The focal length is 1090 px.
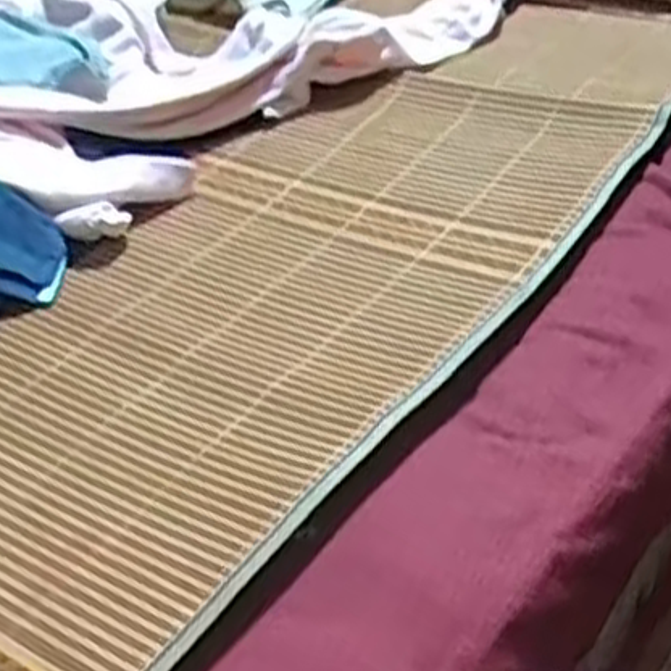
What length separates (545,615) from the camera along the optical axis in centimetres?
51.2

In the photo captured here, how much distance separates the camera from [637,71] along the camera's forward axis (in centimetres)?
77.8

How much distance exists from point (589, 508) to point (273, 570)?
0.522ft

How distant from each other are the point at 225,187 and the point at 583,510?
1.284 ft

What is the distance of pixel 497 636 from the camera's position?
0.488 m

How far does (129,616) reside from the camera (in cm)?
50.7

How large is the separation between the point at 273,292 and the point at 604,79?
28.8cm

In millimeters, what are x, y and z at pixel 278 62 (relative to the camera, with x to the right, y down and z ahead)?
(-39, -203, 859)

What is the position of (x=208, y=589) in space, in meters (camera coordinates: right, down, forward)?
(-0.057, 0.117, 0.507)

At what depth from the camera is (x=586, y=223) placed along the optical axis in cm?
65.6

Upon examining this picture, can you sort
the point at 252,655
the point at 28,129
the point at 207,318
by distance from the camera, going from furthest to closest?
the point at 28,129 > the point at 207,318 > the point at 252,655

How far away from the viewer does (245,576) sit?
0.511 meters

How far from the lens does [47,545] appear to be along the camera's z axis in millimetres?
567

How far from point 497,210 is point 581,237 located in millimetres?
66

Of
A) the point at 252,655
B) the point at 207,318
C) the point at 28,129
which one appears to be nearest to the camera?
the point at 252,655

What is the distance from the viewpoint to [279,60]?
86.0cm

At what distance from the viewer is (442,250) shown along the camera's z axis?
2.246 feet

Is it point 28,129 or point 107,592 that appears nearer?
point 107,592

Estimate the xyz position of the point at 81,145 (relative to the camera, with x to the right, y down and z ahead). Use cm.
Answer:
(-17.5, -13.2, 83.2)

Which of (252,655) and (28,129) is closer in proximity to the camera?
(252,655)

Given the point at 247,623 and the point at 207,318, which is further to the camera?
the point at 207,318

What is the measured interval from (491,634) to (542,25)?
23.15 inches

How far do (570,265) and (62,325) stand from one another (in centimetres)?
31.4
